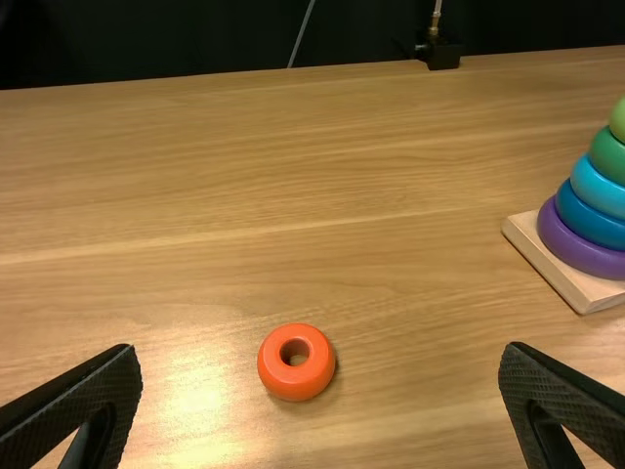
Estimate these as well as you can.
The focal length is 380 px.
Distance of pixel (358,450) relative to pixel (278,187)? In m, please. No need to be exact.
0.23
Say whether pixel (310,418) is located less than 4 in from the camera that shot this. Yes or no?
No
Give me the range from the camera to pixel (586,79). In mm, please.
519
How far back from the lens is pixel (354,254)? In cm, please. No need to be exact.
29
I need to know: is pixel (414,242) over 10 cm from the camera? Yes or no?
Yes
